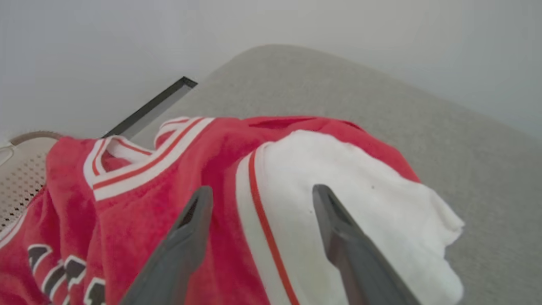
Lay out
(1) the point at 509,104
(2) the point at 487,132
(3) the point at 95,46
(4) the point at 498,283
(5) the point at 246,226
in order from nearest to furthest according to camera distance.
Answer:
1. (5) the point at 246,226
2. (4) the point at 498,283
3. (2) the point at 487,132
4. (1) the point at 509,104
5. (3) the point at 95,46

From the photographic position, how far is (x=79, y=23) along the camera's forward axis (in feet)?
1.50

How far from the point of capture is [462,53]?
35.4cm

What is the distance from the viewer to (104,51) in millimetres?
518

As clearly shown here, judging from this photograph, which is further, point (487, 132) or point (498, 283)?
point (487, 132)

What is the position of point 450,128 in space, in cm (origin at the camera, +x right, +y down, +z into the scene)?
(19.5, -2.6, 27.5)

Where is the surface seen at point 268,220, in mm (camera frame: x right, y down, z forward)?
(-1, 36, 131)

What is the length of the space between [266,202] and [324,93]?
0.20 m

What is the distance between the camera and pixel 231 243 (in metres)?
0.13

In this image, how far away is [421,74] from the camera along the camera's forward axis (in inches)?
15.54

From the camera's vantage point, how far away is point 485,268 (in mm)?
169

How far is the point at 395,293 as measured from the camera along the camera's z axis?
5.9 centimetres

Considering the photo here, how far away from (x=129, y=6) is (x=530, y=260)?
70.4 cm

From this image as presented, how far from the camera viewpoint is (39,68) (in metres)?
0.44

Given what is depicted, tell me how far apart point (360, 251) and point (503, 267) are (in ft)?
0.59

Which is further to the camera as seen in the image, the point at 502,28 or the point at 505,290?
the point at 502,28

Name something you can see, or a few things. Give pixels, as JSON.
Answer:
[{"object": "dark lettering", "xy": [75, 268]}]

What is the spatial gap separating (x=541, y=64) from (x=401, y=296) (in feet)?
1.41
